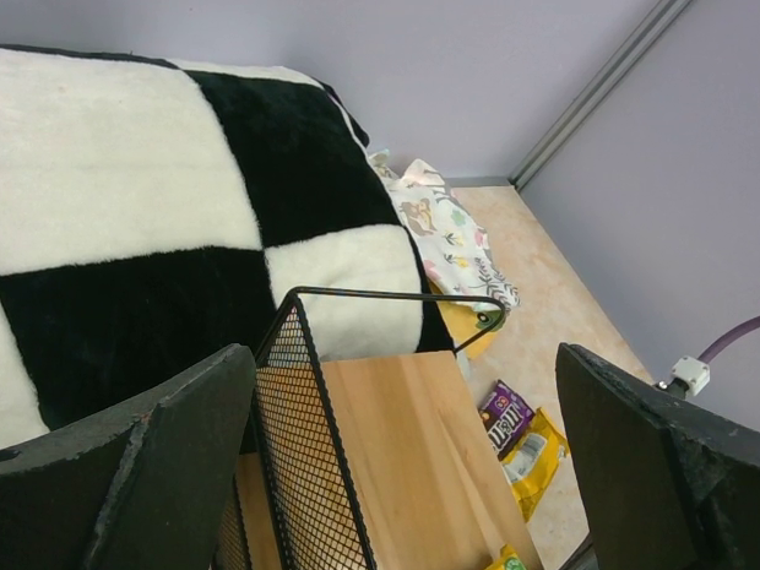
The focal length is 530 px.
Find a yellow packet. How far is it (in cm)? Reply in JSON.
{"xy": [537, 454], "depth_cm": 56.4}
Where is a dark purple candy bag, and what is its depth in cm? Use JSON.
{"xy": [508, 414], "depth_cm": 59.2}
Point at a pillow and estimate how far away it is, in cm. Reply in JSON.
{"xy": [118, 191], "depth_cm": 30.1}
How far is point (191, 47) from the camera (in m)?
0.486
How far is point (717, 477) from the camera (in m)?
0.073
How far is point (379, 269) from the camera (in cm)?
42.4
